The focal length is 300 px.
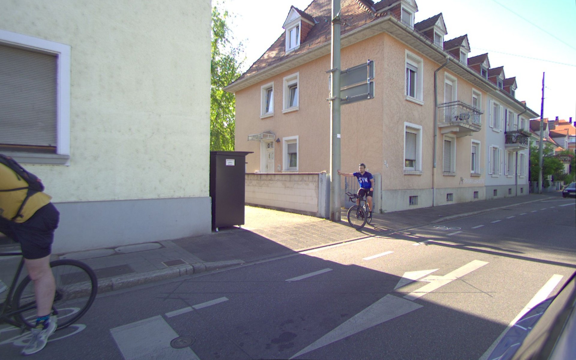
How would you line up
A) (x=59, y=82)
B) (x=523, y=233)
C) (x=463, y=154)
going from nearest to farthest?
1. (x=59, y=82)
2. (x=523, y=233)
3. (x=463, y=154)

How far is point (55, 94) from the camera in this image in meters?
5.42

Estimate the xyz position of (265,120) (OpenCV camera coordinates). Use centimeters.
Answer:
(-114, -330, 1824)

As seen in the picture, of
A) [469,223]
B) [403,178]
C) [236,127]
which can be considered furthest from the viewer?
[236,127]

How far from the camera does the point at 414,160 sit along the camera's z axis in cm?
1441

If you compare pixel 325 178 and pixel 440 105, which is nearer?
pixel 325 178

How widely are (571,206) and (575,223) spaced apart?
8.30 m

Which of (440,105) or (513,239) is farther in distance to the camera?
(440,105)

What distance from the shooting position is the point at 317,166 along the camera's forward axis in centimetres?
1495

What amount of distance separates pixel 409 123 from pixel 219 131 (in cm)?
1921

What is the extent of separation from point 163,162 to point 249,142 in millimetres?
13203

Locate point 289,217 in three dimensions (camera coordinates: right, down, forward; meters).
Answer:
(0.19, 1.29, 9.69)

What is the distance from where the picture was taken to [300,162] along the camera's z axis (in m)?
15.8

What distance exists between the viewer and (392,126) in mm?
12524

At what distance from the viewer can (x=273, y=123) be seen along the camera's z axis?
17635mm

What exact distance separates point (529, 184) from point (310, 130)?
25.4 meters

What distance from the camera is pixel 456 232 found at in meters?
8.25

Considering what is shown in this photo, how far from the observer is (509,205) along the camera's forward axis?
16.6m

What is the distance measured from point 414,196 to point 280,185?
6.84 meters

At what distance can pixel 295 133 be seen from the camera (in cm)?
1613

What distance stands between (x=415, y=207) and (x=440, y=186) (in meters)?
3.15

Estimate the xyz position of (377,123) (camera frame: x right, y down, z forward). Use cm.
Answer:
(387, -210, 1233)

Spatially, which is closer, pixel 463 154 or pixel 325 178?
pixel 325 178
